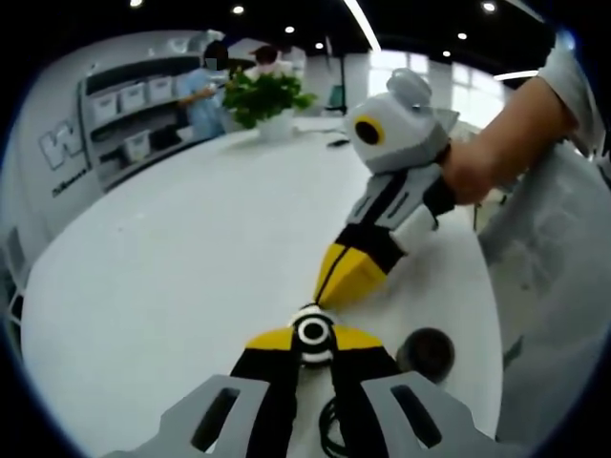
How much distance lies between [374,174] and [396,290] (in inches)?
4.43

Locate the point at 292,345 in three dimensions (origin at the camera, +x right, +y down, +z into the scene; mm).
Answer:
(-9, 55, 90)

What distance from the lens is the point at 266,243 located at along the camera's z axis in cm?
22.8

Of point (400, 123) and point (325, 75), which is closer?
point (400, 123)

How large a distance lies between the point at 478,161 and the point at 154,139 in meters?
2.532

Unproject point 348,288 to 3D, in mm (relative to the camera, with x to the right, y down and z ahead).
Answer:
(25, 35, 126)

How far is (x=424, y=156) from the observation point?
12.4 centimetres

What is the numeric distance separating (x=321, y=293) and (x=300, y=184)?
25.9cm

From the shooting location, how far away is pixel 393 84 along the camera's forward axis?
11.3 centimetres

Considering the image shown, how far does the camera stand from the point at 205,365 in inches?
4.48

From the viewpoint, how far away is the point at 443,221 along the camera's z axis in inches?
9.71

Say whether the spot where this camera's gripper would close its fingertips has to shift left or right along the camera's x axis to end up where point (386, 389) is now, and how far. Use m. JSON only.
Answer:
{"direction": "right", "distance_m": 0.023}

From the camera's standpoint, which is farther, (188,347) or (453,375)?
(188,347)

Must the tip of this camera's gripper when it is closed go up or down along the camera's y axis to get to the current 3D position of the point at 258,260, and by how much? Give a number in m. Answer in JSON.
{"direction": "up", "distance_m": 0.032}

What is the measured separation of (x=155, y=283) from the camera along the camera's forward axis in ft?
0.582

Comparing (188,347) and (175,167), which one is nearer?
(188,347)

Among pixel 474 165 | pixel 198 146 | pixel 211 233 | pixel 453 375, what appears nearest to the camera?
pixel 453 375

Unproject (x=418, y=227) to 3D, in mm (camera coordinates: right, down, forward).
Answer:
(67, -4, 113)

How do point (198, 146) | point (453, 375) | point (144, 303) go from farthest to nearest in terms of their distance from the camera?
point (198, 146) > point (144, 303) > point (453, 375)

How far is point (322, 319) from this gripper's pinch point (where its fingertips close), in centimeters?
1.1

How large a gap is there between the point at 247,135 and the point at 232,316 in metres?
1.065

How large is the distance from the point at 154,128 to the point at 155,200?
2.358 meters

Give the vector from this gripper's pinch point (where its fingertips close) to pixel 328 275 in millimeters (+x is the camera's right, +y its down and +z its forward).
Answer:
(10, -30, 24)

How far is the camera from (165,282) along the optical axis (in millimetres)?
180

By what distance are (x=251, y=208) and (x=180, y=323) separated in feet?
0.647

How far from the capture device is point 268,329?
0.143m

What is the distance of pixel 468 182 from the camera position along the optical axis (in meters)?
0.127
